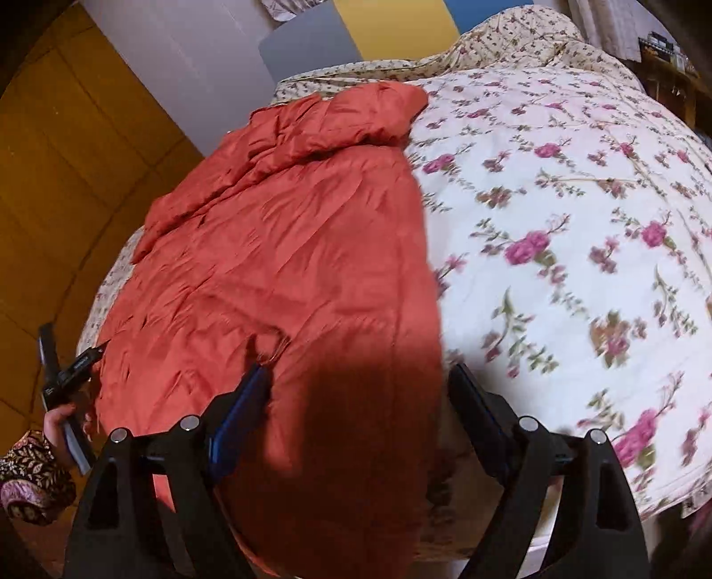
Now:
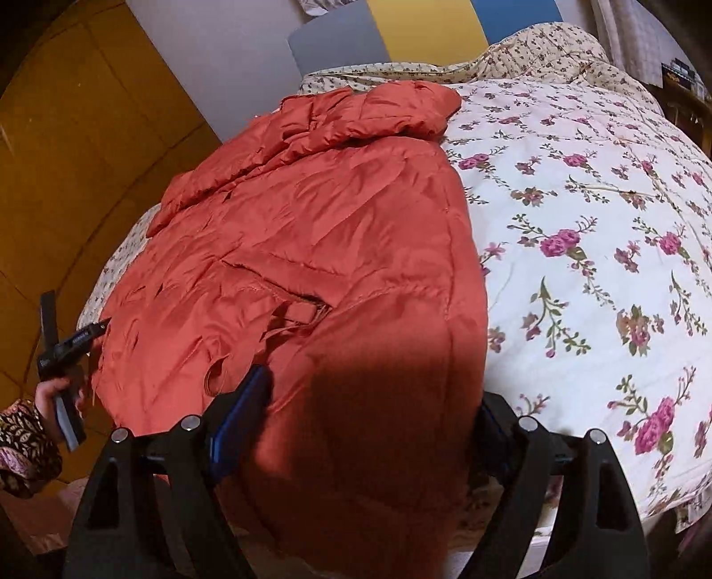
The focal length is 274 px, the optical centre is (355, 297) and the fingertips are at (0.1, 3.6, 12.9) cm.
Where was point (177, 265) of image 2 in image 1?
[159, 295]
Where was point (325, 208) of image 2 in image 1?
[287, 232]
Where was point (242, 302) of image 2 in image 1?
[215, 335]
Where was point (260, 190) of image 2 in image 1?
[230, 214]
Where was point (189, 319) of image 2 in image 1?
[170, 352]
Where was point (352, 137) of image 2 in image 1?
[313, 152]
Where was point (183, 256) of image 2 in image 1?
[164, 286]
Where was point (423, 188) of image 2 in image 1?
[377, 204]
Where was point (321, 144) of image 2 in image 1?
[285, 162]
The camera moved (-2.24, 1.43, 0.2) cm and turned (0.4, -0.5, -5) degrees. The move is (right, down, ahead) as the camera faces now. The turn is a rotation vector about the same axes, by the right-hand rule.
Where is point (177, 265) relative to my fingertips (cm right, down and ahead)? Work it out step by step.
In image 1: (159, 295)
Lens distortion: too large to triangulate
Depth by eye ≈ 21.0 cm
Right of the camera ≈ -16.3 cm
Down from the camera ≈ -3.0 cm
Offset = (right, down, depth) − fingertips = (-16.3, -3.0, 21.0) − (0.1, 3.6, 12.9) = (-16.4, -6.6, 8.1) cm
Between the fingers? no
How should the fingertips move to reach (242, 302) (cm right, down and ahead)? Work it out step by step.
In image 1: (215, 335)
Lens distortion: too large to triangulate
Depth by eye ≈ 15.2 cm
Right of the camera ≈ -6.7 cm
Down from the camera ≈ 0.3 cm
Offset = (right, down, depth) − fingertips = (-6.7, 0.3, 15.2) − (0.1, 3.6, 12.9) = (-6.8, -3.3, 2.3) cm
Between the fingers? no
